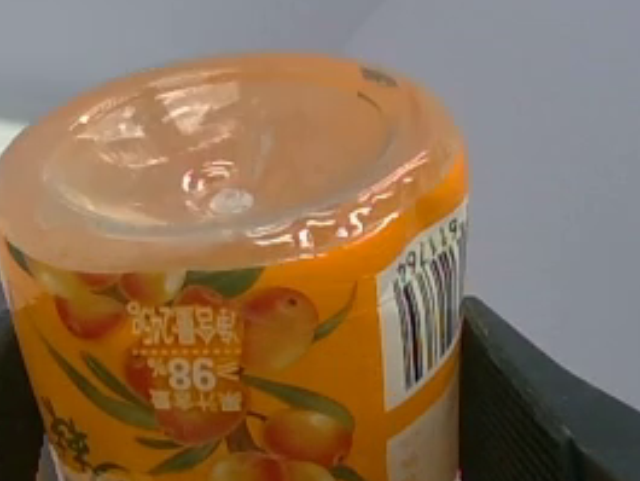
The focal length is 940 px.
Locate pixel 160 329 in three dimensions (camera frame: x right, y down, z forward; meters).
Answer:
(-0.018, 0.010, 0.104)

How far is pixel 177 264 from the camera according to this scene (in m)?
0.100

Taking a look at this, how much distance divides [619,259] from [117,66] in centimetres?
50.0

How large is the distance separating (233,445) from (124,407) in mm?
14

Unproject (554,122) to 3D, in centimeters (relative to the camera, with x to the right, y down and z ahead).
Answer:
(22.0, -11.2, 89.0)

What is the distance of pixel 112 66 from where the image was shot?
892 millimetres

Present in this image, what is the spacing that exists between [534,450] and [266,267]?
0.110 ft

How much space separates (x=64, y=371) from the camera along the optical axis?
0.112 m

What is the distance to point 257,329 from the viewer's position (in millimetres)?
104

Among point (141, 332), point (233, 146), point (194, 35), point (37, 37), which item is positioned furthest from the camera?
point (194, 35)

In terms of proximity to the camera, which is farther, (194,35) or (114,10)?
(194,35)

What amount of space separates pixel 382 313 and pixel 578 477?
0.032 m

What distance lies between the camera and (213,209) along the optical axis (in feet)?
0.373

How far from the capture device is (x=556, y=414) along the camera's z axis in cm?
9.7

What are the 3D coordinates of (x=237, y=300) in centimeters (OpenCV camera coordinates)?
(-0.9, 0.6, 10.2)

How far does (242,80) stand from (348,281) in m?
0.045

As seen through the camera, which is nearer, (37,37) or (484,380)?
(484,380)

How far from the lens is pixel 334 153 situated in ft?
0.401

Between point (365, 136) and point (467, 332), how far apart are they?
0.102 ft

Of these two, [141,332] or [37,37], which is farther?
[37,37]

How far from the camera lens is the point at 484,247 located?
0.930 meters

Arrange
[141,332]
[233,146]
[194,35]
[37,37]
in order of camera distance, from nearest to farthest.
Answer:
[141,332] → [233,146] → [37,37] → [194,35]

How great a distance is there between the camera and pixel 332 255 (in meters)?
0.103
